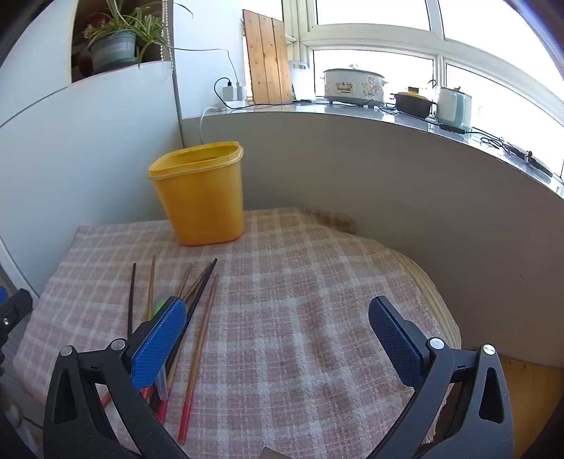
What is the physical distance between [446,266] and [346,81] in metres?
0.695

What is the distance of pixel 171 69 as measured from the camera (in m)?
0.433

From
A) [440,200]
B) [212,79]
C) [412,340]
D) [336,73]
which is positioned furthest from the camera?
[336,73]

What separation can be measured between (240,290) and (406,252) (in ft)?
1.006

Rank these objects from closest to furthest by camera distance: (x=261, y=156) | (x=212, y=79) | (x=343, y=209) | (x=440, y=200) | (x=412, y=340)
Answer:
1. (x=412, y=340)
2. (x=440, y=200)
3. (x=343, y=209)
4. (x=261, y=156)
5. (x=212, y=79)

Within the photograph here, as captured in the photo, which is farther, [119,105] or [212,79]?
[212,79]

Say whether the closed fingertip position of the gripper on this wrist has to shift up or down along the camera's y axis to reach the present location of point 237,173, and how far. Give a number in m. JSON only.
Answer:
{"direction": "up", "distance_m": 0.124}

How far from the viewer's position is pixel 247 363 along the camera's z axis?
188mm

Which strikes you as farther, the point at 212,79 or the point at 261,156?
the point at 212,79

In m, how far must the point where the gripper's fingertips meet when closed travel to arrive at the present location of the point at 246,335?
0.117

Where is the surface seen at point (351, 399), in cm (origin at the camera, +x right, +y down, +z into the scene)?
(6.7, 14.9, 14.6)

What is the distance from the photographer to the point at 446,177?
251mm

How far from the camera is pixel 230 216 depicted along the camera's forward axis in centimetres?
32.5

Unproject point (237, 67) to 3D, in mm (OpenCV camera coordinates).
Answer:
(-147, -609, 606)

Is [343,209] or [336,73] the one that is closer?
[343,209]

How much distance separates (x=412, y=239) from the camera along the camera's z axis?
1.116 feet

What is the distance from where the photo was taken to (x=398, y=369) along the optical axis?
0.065 meters

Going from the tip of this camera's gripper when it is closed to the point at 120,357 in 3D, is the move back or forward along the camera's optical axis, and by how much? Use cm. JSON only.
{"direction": "back", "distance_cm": 7.7}

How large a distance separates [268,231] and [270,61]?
78.2 cm

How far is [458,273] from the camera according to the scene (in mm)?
295

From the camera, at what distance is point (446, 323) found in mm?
185

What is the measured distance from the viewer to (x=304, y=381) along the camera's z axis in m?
0.169

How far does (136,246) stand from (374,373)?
421mm

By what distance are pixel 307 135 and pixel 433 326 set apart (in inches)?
14.13

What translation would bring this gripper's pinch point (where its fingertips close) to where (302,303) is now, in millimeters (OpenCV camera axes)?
(28, 44, 114)

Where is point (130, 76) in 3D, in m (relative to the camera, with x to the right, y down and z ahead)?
(-0.385, -0.413, 0.348)

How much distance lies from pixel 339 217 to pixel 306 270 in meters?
0.177
